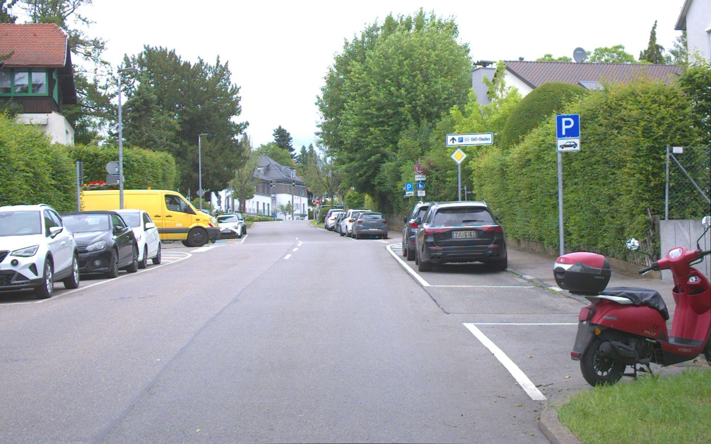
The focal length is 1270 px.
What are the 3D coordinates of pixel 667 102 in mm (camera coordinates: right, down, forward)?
(5547, -2016, 22399)

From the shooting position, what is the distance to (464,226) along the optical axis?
26485mm

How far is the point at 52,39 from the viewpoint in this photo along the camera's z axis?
69.0 m

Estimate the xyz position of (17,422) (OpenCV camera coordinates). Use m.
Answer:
(-2.31, 1.40, 8.76)

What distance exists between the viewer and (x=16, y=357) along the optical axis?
1239 cm

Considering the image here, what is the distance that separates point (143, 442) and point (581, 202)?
2108 centimetres

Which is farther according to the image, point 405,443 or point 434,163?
point 434,163

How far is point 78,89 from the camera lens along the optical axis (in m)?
73.5

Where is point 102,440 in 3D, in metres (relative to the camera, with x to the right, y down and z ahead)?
(-1.61, 1.42, 8.13)

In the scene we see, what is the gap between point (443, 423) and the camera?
9.08m

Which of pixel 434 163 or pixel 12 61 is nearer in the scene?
pixel 12 61

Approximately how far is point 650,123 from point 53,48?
169 feet

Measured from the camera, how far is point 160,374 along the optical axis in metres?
11.0

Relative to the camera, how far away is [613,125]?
78.7 ft

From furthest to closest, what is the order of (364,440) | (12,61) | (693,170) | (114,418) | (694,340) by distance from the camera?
(12,61), (693,170), (694,340), (114,418), (364,440)

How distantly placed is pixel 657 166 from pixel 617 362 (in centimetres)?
1207

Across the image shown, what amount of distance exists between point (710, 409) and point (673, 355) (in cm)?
175

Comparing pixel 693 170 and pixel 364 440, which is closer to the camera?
pixel 364 440

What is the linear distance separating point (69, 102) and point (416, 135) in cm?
2108

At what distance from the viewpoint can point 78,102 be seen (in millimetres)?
74491

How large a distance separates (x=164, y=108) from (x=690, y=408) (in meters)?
69.6

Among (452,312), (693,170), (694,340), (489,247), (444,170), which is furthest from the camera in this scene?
(444,170)

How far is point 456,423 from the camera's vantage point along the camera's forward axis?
8974 mm
